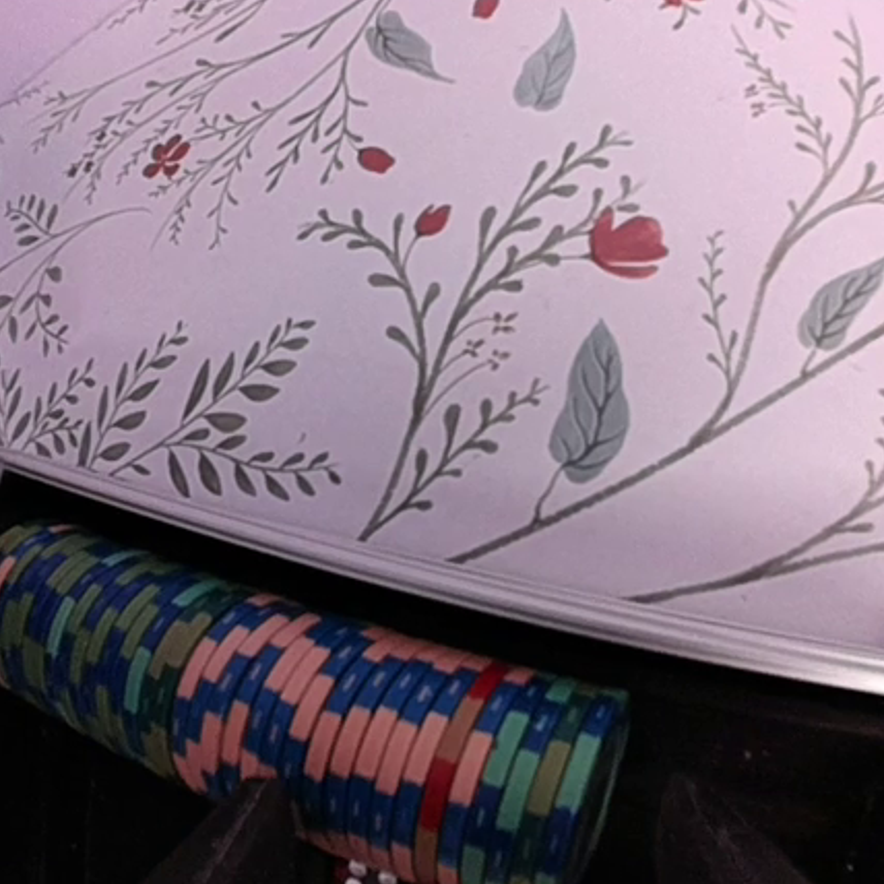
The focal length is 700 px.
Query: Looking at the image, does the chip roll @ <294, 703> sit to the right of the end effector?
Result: No
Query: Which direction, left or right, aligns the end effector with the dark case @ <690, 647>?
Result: right
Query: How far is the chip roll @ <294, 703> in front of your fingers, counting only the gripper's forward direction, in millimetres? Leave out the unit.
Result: 8
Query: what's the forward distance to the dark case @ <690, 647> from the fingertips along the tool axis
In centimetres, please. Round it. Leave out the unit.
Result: 1
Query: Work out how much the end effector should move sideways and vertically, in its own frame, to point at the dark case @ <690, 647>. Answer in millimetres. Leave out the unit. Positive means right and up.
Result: 30, 23
